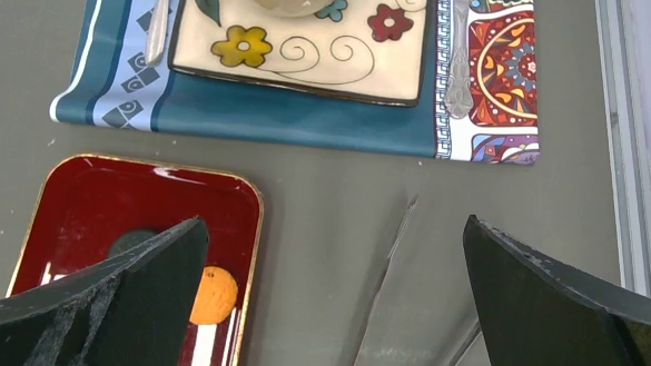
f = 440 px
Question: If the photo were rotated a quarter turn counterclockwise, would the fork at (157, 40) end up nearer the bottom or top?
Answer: Bottom.

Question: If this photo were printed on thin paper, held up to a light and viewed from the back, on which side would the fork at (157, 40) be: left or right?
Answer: Right.

